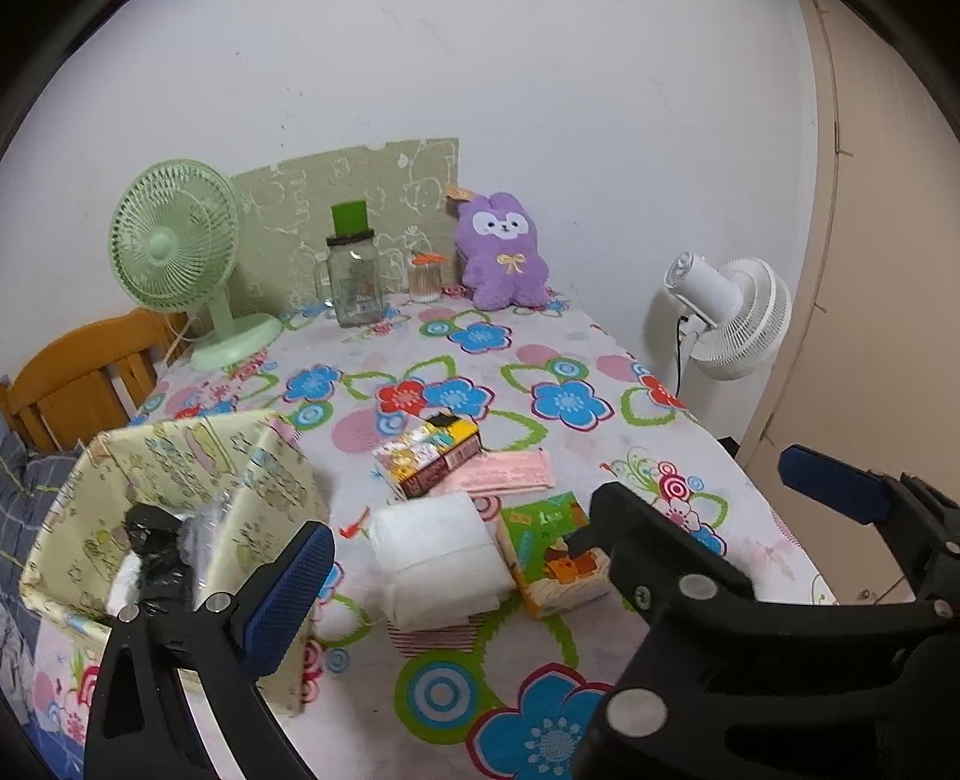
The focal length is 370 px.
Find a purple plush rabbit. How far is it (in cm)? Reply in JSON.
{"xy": [504, 272], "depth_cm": 52.1}
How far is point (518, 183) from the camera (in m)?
0.566
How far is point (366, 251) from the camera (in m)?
0.465
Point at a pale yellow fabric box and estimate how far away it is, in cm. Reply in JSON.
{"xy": [178, 461], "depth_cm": 19.2}
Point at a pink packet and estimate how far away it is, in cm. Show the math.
Pixel: (491, 472)
Opposite edges: (444, 479), (550, 467)
Span in the image = sqrt((550 - 444)^2 + (479 - 467)^2) = 107 px
Physical span: about 8.1 cm
Distance = focal length * physical span / span in the image = 370 * 8.1 / 107 = 28.0 cm
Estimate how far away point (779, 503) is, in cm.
97.8
